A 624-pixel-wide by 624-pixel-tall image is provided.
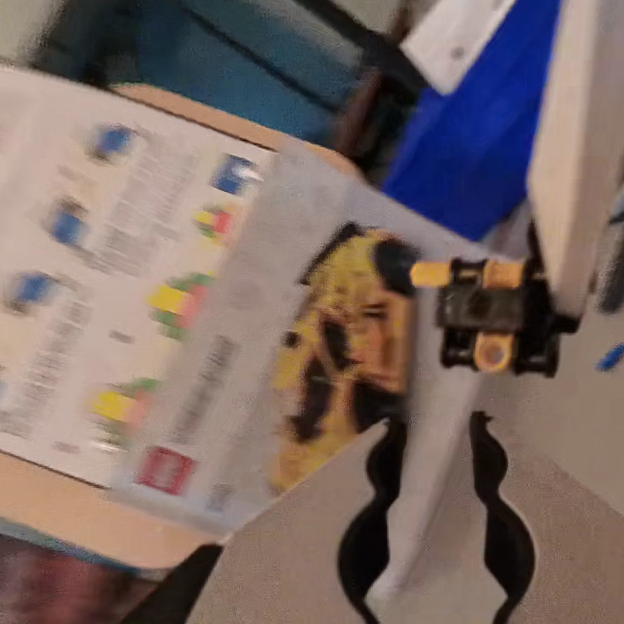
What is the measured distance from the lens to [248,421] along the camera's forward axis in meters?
0.411

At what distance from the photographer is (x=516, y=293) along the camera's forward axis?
120 mm

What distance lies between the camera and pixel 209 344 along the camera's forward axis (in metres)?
0.425

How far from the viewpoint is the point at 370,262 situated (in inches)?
18.52

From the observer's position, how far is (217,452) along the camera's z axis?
401 millimetres

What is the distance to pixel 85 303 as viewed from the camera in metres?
0.511

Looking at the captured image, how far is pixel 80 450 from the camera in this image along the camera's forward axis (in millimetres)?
462

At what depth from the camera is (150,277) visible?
0.514 meters
